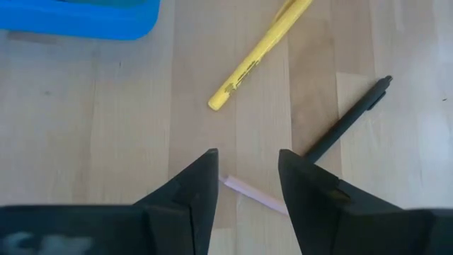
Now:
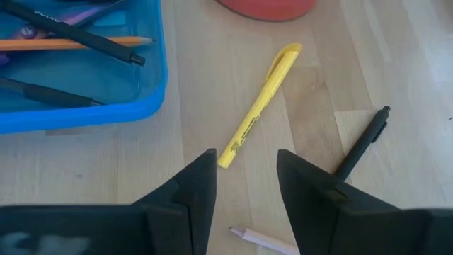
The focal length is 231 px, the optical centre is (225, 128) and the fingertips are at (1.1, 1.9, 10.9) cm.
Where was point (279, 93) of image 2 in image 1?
[284, 40]
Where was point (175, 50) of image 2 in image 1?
out of view
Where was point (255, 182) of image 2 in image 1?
[245, 129]
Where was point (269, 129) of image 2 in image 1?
[267, 76]
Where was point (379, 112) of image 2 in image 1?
[381, 80]
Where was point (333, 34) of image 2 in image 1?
out of view
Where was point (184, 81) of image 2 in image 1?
[181, 6]
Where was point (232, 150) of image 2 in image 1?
[226, 91]
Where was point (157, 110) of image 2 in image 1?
[147, 33]
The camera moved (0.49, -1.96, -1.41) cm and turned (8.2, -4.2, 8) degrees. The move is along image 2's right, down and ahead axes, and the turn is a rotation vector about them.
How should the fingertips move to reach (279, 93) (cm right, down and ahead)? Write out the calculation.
Same point in image 1: (284, 40)
Lens distortion: small
Corrected for the turn = (284, 40) rotated by (-8.2, 4.2, -8) degrees = (289, 67)
Parallax in y = 67 - 93 = -26 px
Pixels from centre = 67 - 128 = -61 px
Depth = (focal length · move down - pixels from centre · move ahead) / parallax = (231 · (-1.96) - (-61) · (-1.41)) / (-26) = (-452.76 - 86.01) / (-26) = -538.77 / (-26) = 20.7 cm
Right of the camera = (x - centre x) · depth / focal length = (279 - 225) · 20.7 / 231 = 4.8 cm
Down from the camera = (y - centre y) · depth / focal length = (93 - 128) · 20.7 / 231 = -3.1 cm
From the fingertips = (right, down, depth) - fingertips = (4.8, -3.1, 20.7) - (1.1, 1.9, 10.9) = (3.7, -5.0, 9.8) cm
Between the fingers? no
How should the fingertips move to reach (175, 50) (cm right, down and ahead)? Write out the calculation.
Same point in image 1: out of view, so can't triangulate
Depth by eye ≈ 20.0 cm
Right of the camera = (x - centre x) · depth / focal length = (175 - 225) · 20.0 / 231 = -4.3 cm
Down from the camera = (y - centre y) · depth / focal length = (50 - 128) · 20.0 / 231 = -6.8 cm
From the fingertips = (right, down, depth) - fingertips = (-4.3, -6.8, 20.0) - (1.1, 1.9, 10.9) = (-5.4, -8.7, 9.1) cm
Between the fingers? no
